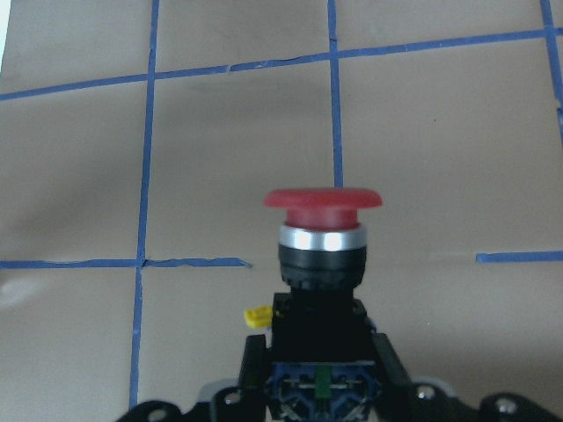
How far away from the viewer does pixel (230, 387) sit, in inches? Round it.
5 in.

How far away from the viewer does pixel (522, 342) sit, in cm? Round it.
Maybe 40 cm.

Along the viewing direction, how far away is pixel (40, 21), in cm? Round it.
Estimated at 59 cm.

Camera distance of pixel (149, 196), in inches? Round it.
It's 20 in away.

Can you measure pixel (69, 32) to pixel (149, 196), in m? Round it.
Roughly 0.28 m.

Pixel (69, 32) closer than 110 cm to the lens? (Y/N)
Y

